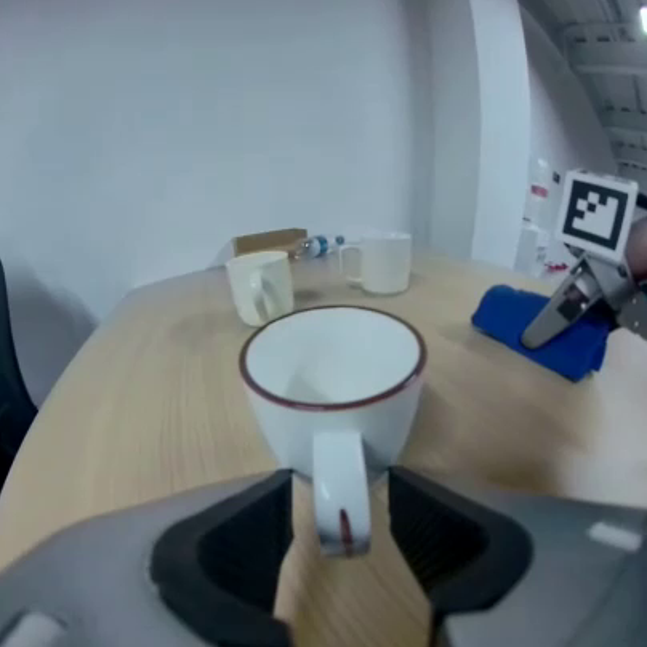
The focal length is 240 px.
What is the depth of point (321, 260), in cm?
66.9
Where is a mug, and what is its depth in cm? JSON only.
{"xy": [261, 277], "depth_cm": 27.8}
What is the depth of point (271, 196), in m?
0.725
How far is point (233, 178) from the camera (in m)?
0.646
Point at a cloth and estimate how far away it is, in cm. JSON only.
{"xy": [506, 308], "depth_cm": 24.0}
